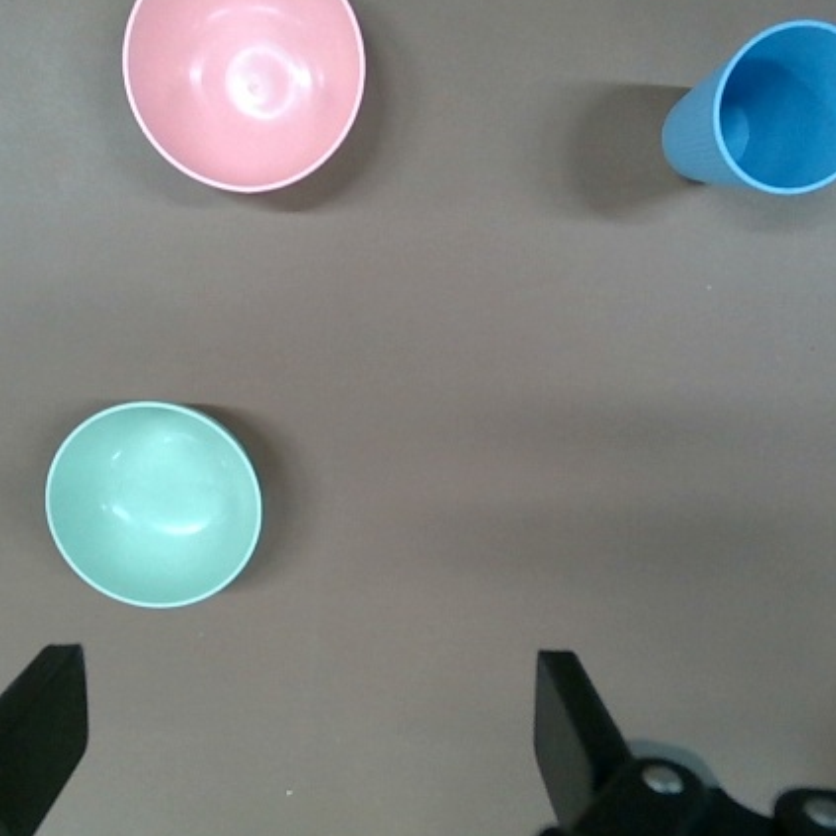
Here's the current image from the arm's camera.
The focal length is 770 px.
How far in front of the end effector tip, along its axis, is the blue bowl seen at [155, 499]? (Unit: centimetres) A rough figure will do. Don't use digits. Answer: Thirty-five centimetres.
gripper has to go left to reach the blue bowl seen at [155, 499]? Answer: Yep.
